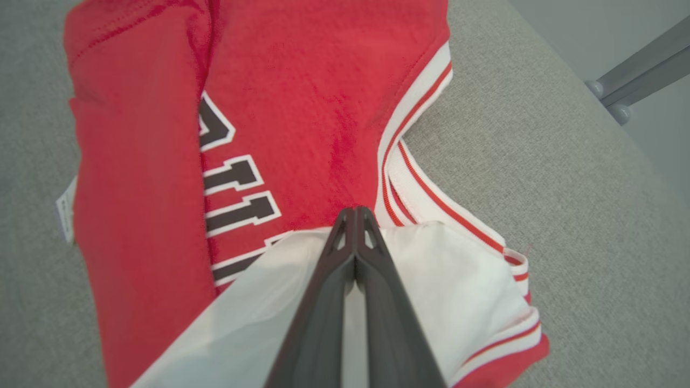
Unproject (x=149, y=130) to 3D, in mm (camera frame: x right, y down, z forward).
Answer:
(-75, -24, 101)

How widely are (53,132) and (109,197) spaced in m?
0.057

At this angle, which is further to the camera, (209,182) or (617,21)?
(617,21)

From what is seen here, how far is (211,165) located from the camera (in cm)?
10.1

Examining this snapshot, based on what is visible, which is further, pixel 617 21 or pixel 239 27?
pixel 617 21

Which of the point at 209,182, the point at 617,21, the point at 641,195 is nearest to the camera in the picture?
the point at 209,182

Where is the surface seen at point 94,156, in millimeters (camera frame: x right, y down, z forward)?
(-97, -14, 100)

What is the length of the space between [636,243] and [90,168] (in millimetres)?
297

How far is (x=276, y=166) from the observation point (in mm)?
102

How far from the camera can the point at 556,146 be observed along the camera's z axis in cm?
16.8

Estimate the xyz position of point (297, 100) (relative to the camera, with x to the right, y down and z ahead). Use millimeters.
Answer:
(-19, -37, 108)

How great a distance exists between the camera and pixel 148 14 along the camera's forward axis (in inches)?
4.40

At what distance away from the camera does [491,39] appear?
7.20 inches

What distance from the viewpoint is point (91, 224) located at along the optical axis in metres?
0.099

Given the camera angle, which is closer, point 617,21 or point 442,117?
point 442,117

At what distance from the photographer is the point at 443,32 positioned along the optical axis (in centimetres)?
11.7

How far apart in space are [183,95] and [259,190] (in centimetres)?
5.0

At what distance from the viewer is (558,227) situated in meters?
0.150

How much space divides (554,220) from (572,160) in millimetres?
48

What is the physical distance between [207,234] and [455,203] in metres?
0.113

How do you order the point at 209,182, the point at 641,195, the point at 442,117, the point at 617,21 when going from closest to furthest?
the point at 209,182 < the point at 442,117 < the point at 641,195 < the point at 617,21

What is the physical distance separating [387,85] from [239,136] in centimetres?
6.4

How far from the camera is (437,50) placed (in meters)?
0.118
